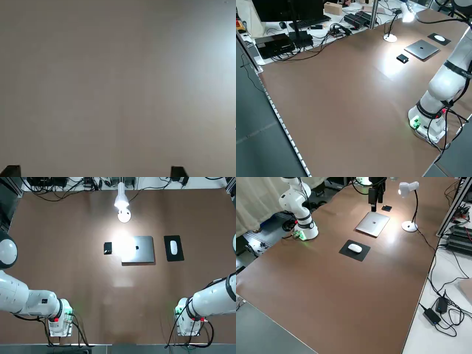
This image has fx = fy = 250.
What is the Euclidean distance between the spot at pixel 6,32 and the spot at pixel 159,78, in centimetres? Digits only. 38.0
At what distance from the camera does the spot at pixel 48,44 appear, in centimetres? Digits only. 59.8
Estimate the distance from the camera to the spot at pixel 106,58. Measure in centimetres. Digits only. 60.7
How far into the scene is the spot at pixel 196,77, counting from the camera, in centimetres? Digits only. 62.1
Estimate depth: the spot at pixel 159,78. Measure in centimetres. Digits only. 61.9
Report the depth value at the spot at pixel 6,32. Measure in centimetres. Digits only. 59.1
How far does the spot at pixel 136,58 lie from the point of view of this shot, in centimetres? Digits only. 60.8
